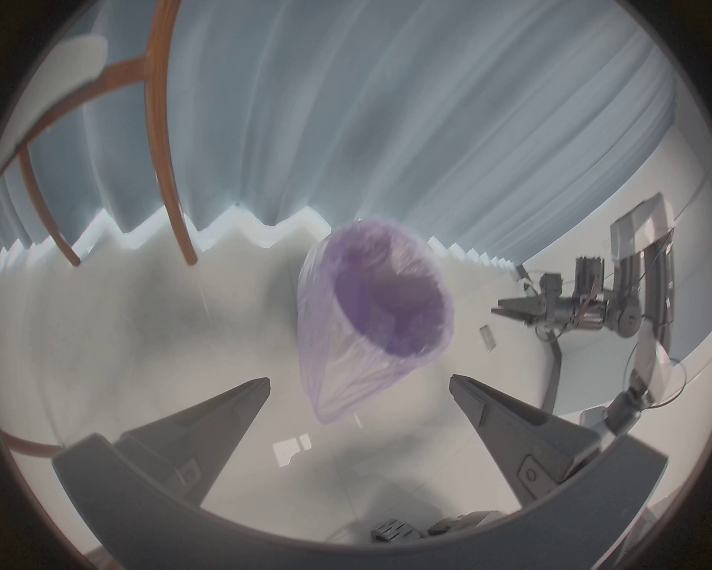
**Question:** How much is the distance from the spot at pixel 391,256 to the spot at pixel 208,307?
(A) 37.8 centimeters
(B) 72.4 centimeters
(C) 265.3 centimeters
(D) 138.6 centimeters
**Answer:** (A)

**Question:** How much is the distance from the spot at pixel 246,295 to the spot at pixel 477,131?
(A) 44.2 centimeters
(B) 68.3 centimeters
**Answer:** (B)

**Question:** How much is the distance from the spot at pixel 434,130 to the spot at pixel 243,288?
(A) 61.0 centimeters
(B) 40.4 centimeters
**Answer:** (A)

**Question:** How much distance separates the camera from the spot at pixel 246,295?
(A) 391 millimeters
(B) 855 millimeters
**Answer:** (A)

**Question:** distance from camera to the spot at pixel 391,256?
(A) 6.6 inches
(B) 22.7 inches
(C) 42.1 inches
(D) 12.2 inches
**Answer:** (D)

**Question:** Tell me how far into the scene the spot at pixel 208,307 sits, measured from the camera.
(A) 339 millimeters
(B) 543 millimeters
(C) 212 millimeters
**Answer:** (A)

